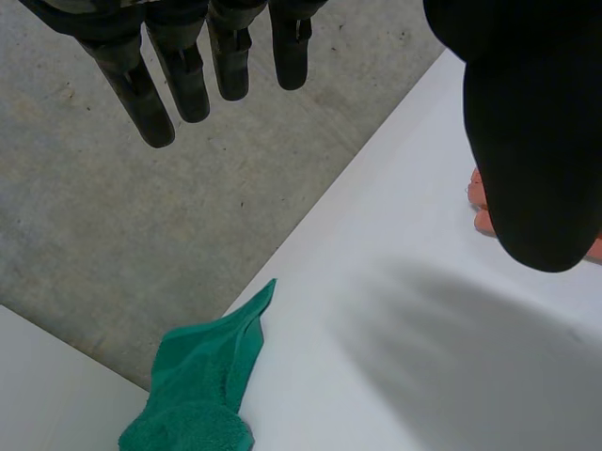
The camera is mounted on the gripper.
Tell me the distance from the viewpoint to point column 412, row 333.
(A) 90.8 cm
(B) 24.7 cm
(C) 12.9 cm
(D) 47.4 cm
B
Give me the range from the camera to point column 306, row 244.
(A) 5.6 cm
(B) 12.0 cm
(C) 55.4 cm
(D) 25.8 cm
C
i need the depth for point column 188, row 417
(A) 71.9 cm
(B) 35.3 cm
B
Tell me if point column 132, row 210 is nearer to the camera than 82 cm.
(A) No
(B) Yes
B
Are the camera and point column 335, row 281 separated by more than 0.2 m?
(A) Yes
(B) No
A
